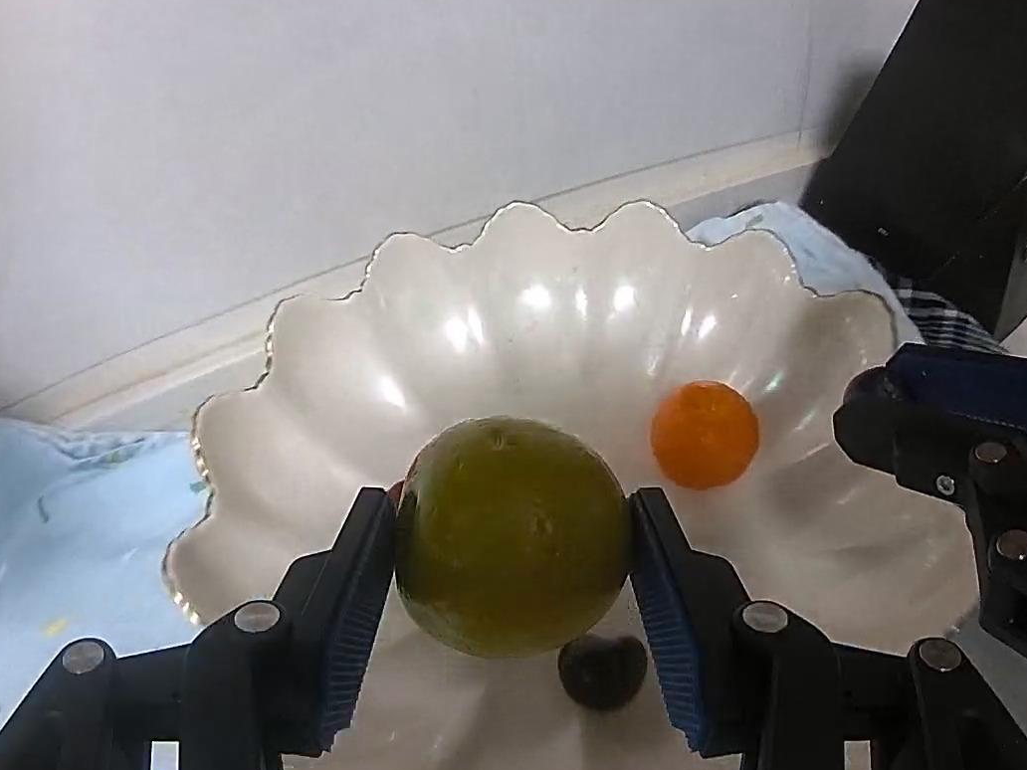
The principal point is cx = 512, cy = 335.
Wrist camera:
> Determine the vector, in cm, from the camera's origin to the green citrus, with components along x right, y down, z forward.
[0.1, 3.2, 9.3]
